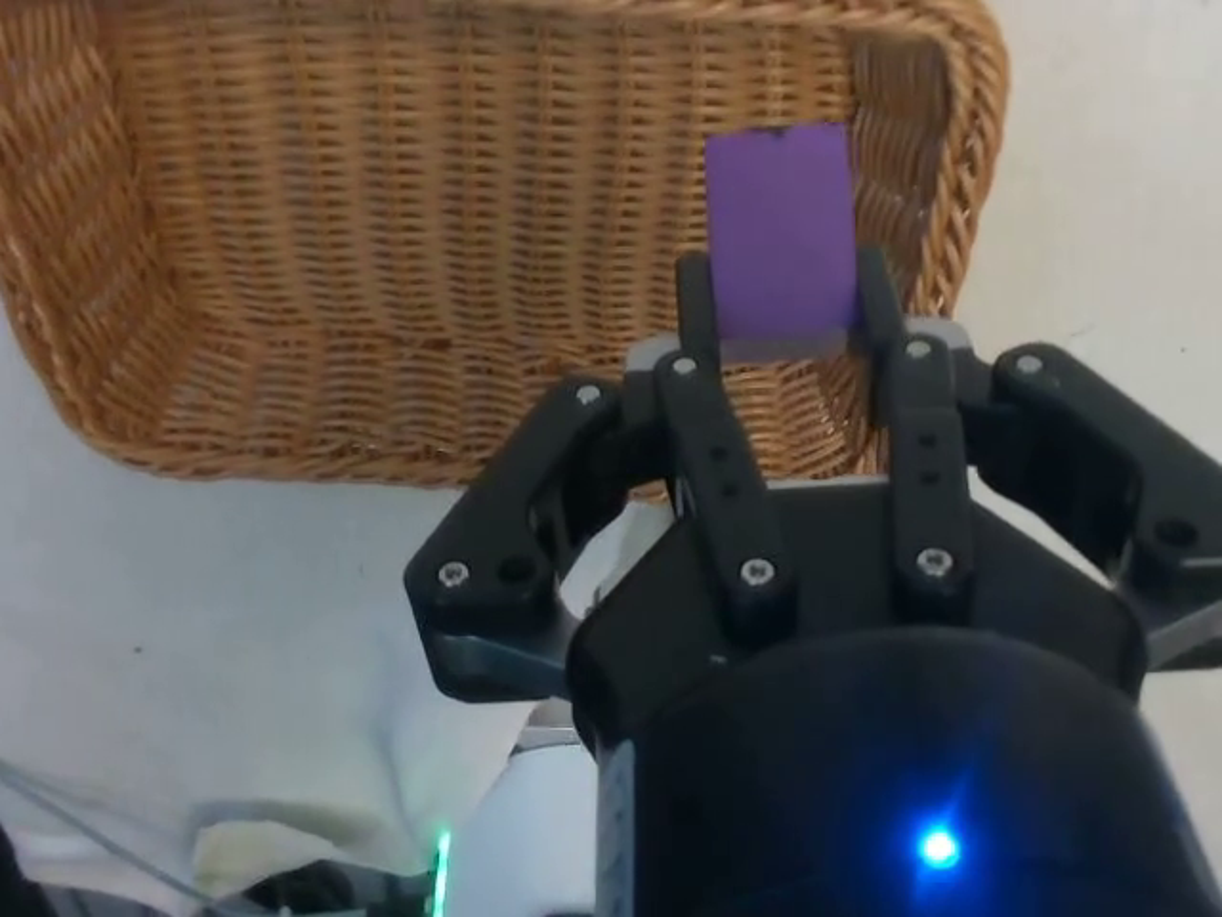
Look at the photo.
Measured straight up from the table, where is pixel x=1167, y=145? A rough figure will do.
0mm

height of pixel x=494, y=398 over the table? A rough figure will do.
31mm

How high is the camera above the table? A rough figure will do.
376mm

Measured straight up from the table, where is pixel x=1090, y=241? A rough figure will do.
0mm

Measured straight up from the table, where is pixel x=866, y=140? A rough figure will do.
17mm

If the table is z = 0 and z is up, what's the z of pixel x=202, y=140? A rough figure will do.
18mm

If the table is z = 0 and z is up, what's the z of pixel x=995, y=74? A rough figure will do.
63mm

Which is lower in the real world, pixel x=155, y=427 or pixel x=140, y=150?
pixel x=140, y=150

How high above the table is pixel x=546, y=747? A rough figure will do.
16mm

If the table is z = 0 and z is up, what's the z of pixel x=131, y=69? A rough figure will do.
17mm

